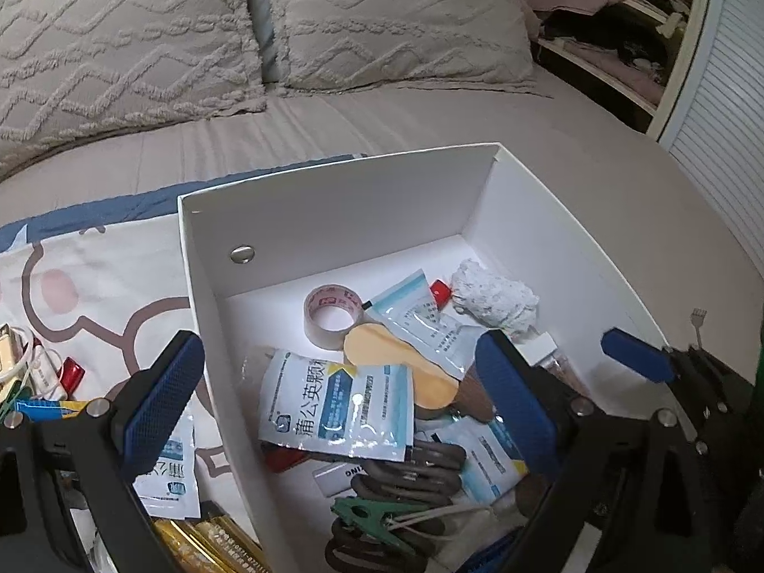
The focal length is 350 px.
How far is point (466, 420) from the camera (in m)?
0.194
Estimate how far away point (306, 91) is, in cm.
59.4
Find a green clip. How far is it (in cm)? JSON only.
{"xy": [367, 515], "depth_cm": 13.5}
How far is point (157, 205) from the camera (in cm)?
33.6
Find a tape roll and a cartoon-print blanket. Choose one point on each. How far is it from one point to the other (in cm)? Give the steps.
Tape roll: pixel (332, 294), depth ≈ 26.6 cm
Cartoon-print blanket: pixel (104, 294), depth ≈ 25.2 cm
Difference in the image plane ≈ 20.2 cm
Depth difference = 26.6 - 25.2 = 1.4 cm
Straight-line distance = sqrt(difference in the image plane^2 + depth difference^2) = sqrt(20.2^2 + 1.4^2) = 20.2 cm
